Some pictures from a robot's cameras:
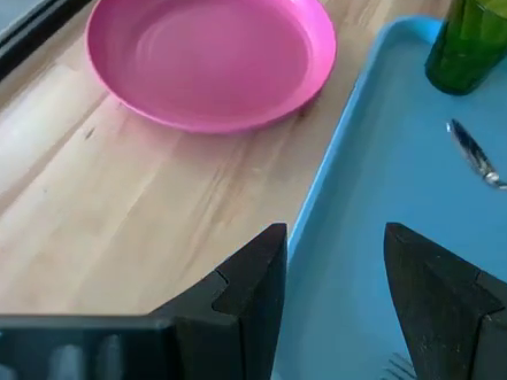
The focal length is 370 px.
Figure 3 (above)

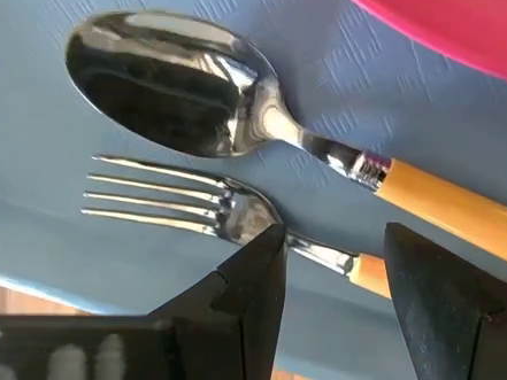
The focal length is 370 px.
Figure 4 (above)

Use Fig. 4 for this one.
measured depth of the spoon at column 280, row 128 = 5 inches
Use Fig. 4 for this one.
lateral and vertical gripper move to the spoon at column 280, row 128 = left 1 inch, then up 1 inch
